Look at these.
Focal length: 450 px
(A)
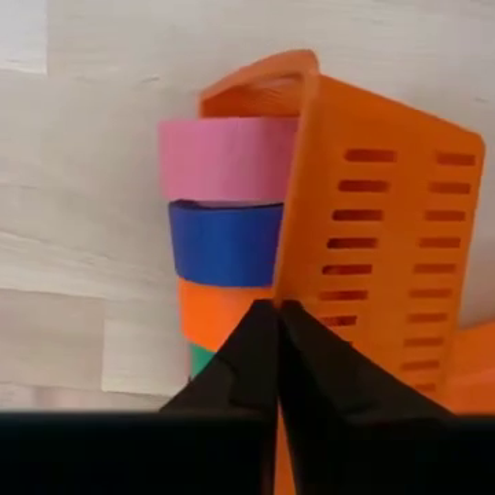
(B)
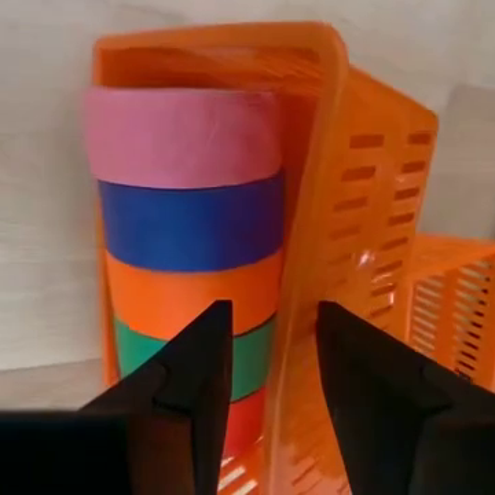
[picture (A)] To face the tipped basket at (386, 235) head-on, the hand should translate 3 centimeters right and 2 centimeters up.
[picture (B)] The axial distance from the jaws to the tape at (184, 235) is 1 centimeter.
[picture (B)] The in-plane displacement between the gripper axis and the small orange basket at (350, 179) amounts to 2 centimeters right and 3 centimeters up.
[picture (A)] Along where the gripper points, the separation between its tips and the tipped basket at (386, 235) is 1 centimeter.
